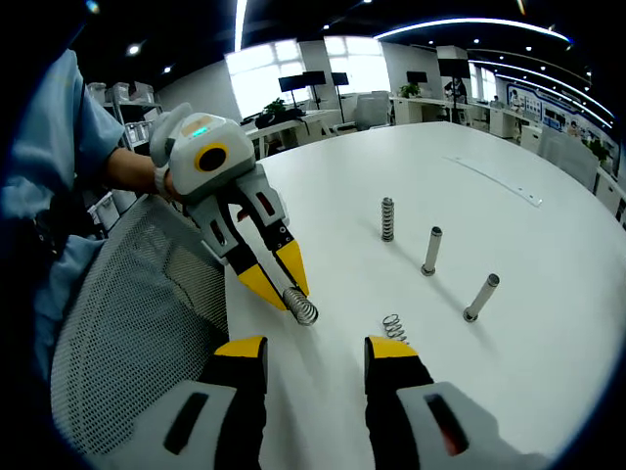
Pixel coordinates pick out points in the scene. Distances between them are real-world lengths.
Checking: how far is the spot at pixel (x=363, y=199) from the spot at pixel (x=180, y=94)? 4.99 m.
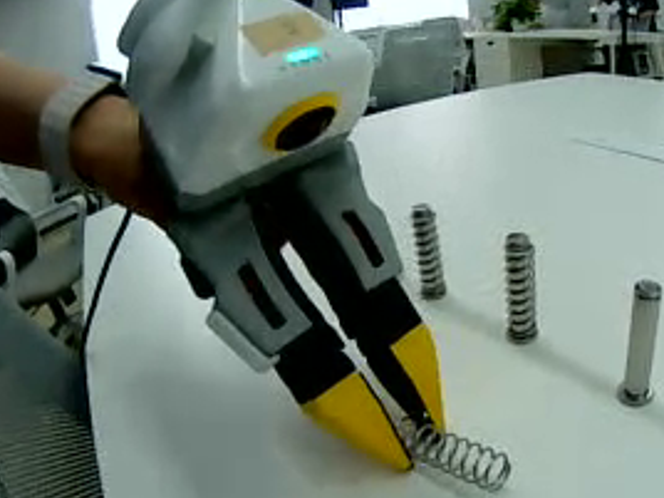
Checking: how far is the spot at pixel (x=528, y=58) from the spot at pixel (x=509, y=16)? 0.58 m.
